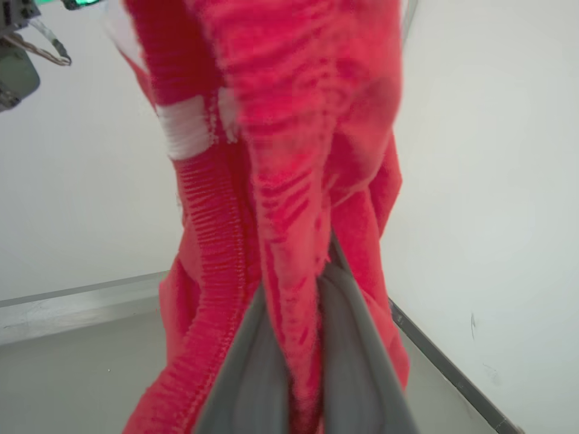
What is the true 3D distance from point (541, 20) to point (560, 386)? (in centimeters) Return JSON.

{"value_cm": 69.9}

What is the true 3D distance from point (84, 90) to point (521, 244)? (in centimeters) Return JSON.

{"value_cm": 87.5}

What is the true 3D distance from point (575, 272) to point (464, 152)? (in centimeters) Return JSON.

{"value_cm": 31.6}

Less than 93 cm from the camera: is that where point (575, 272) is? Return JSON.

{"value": true}

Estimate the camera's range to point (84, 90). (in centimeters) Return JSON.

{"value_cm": 51.1}

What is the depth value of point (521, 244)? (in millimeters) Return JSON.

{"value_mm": 594}

